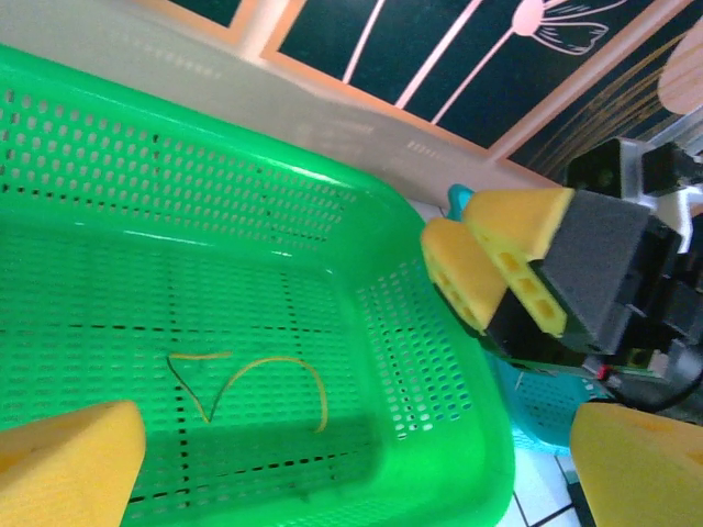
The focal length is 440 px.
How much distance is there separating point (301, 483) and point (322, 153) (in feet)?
1.06

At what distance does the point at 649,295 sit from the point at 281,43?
31.9 centimetres

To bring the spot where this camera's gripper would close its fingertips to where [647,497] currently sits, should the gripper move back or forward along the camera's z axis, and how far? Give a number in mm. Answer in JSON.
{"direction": "back", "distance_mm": 22}

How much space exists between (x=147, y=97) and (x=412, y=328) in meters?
0.25

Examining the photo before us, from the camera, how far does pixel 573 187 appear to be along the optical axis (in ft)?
0.81

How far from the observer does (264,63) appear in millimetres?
363

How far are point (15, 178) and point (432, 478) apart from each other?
0.32 meters

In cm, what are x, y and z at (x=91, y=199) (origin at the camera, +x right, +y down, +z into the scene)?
(-16.9, -4.4, 28.3)

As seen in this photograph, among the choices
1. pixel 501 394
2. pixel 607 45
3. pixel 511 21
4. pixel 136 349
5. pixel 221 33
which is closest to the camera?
pixel 136 349

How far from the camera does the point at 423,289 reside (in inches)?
13.99

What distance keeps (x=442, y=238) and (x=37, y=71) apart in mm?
227

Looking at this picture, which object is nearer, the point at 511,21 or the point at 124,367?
the point at 124,367

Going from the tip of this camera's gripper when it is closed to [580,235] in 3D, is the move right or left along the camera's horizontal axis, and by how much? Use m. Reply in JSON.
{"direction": "right", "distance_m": 0.086}

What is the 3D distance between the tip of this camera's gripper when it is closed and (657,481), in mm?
54

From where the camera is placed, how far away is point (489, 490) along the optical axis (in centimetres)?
25.7

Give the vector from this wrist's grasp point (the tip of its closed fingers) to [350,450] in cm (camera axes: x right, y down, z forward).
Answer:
(0.0, 10.3, 22.8)

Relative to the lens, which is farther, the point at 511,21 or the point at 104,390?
the point at 511,21

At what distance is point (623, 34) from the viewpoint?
1.471 ft

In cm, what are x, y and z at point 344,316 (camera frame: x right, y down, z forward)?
(-0.5, 4.5, 39.0)

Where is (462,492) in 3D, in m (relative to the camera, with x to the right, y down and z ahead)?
(0.068, 0.136, 0.258)

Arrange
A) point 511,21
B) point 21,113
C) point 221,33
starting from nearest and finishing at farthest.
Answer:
point 21,113
point 221,33
point 511,21

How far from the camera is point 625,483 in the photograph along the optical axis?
7.7 cm

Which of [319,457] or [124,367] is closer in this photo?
[124,367]

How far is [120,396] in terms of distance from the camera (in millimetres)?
249

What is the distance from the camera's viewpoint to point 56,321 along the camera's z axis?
9.85 inches

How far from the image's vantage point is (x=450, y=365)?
324mm

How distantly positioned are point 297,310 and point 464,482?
0.18 m
